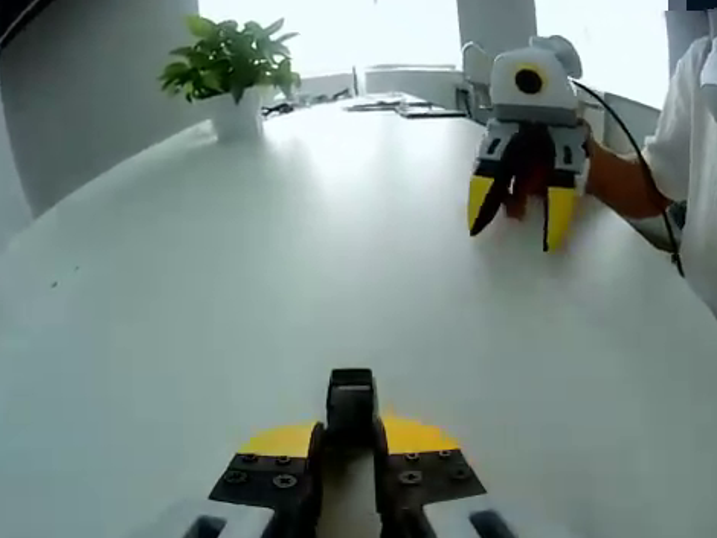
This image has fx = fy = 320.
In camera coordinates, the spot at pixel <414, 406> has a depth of 13.6 centimeters.
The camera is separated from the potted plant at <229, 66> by 60.8 centimeters.
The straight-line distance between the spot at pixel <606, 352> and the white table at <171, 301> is 29.0 centimeters.
